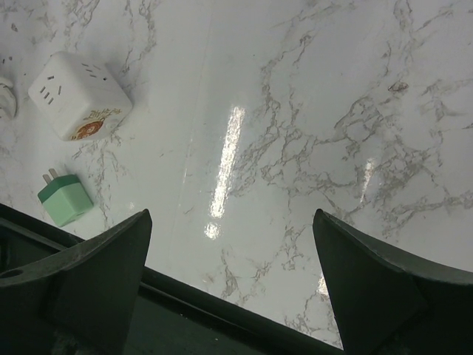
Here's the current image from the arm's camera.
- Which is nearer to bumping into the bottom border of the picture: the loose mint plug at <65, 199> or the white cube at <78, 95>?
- The loose mint plug.
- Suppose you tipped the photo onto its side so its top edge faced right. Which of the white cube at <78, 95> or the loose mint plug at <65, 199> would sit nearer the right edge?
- The white cube.
